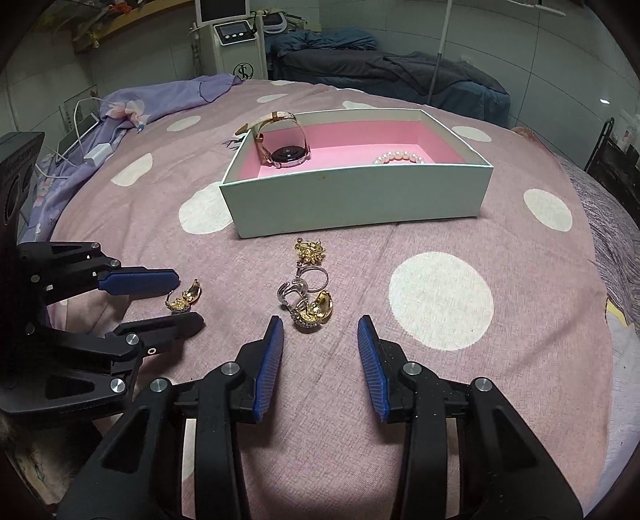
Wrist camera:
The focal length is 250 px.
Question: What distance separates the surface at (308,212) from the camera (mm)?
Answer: Around 168 mm.

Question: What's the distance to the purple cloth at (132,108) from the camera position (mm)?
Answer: 390 mm from the camera.

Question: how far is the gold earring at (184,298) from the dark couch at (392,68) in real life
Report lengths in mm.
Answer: That's roughly 966 mm.

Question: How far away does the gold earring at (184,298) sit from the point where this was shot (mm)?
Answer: I'd estimate 145 mm.

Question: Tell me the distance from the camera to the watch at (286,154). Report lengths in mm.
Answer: Roughly 252 mm from the viewpoint.

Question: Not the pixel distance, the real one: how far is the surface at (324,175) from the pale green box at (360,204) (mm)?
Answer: The distance is about 34 mm.

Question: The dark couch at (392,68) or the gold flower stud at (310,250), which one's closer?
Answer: I'd say the gold flower stud.

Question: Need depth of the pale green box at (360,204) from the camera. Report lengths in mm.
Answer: The depth is 165 mm.

